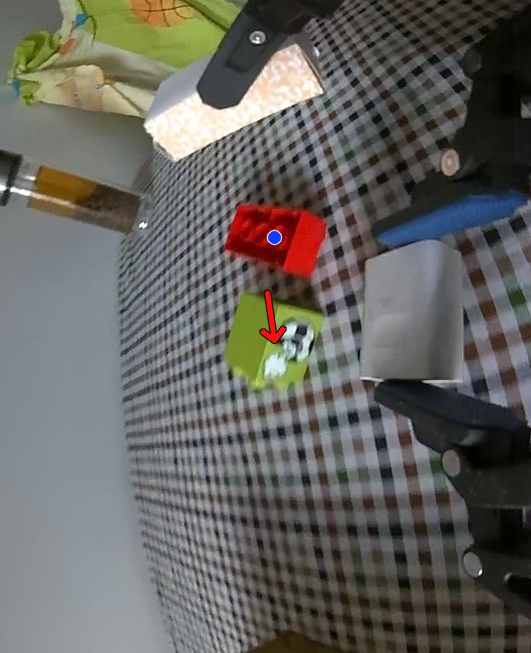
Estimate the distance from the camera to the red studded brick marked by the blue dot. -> 18.7 centimeters.
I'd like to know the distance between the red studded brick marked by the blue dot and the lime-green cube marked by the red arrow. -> 5.9 centimeters.
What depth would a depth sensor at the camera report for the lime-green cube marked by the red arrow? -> 16.4 centimeters.
